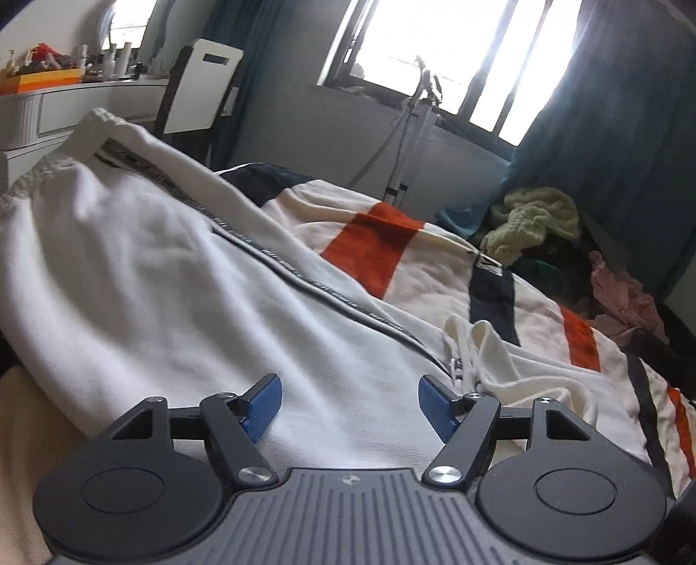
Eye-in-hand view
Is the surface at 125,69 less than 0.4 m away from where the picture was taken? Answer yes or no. No
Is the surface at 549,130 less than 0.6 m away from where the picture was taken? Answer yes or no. No
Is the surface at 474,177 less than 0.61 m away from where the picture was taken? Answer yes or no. No
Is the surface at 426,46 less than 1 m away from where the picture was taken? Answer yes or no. No
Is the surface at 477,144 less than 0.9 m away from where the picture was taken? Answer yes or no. No
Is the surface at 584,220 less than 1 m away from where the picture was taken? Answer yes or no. No
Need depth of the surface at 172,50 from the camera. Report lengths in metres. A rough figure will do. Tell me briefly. 1.1 m from the camera.
